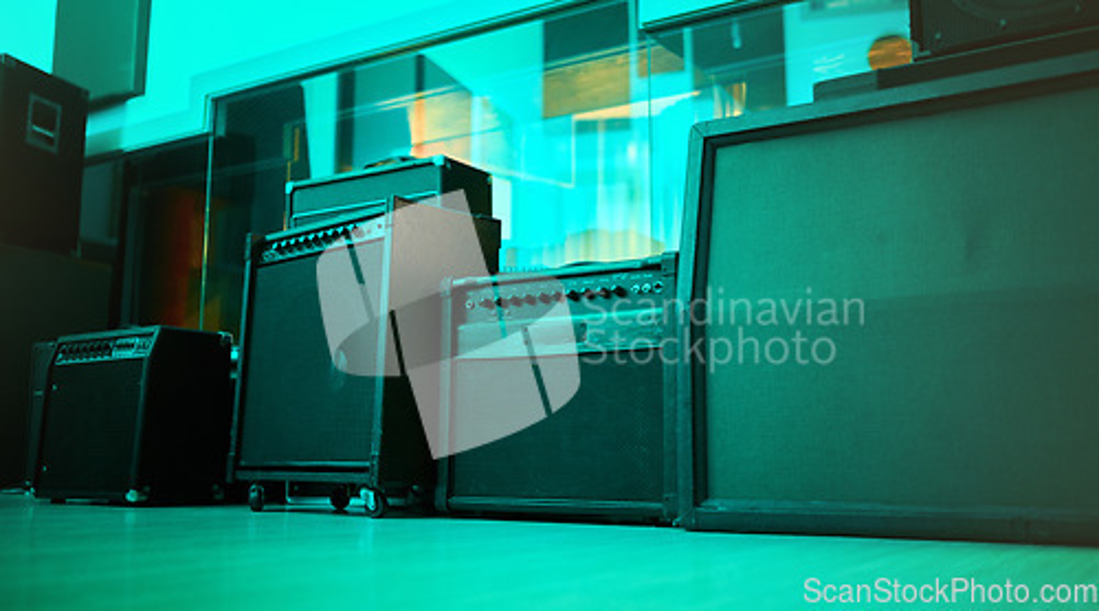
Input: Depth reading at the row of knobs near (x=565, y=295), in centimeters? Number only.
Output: 338
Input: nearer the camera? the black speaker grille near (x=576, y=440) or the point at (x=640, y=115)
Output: black speaker grille near (x=576, y=440)
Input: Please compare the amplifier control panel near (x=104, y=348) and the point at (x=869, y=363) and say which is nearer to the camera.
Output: point at (x=869, y=363)
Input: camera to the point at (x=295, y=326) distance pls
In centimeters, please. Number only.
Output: 372
